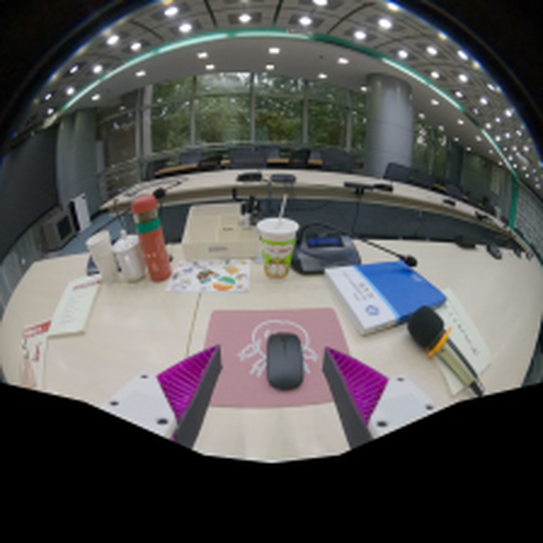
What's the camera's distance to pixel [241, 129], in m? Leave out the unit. 4.212
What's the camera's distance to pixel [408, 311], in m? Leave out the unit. 0.386
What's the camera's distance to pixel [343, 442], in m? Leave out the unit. 0.208
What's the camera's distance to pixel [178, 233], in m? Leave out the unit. 1.949
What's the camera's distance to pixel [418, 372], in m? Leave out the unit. 0.289
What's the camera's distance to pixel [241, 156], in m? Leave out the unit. 2.405
